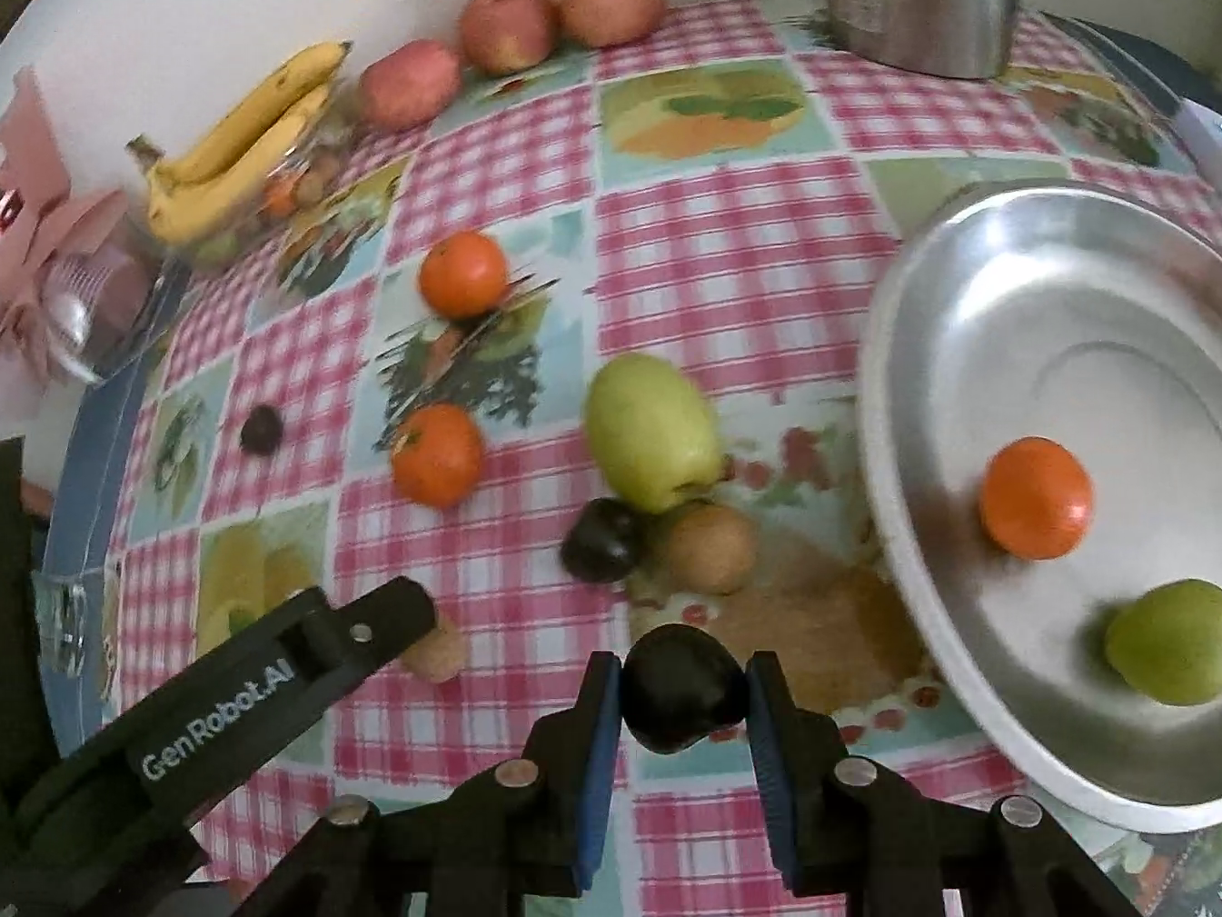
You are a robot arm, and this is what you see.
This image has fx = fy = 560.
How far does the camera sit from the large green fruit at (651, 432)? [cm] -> 15.1cm
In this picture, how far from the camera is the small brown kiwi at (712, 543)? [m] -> 0.153m
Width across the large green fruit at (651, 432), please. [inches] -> 1.4in
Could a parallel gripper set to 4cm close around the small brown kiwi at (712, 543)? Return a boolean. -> true
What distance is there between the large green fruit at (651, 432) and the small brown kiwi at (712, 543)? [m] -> 0.035m
